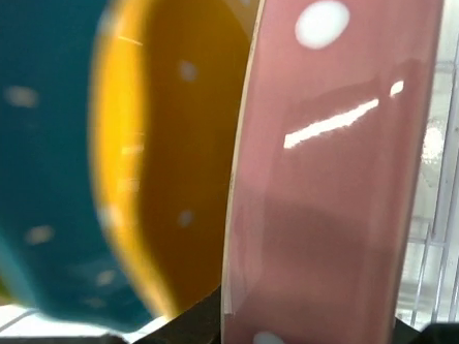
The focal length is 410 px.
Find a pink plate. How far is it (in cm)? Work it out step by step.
Pixel: (337, 92)
Opposite edges: (234, 173), (411, 202)
Size in the image = sqrt((411 - 234)^2 + (202 - 173)^2) = 179 px
Actual size ≈ 2.9 cm
Depth = focal length * actual size / size in the image = 410 * 2.9 / 179 = 6.6 cm
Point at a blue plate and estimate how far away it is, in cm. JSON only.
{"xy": [27, 9], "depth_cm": 12.8}
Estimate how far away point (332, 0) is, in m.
0.062
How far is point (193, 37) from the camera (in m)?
0.110
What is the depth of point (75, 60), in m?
0.153
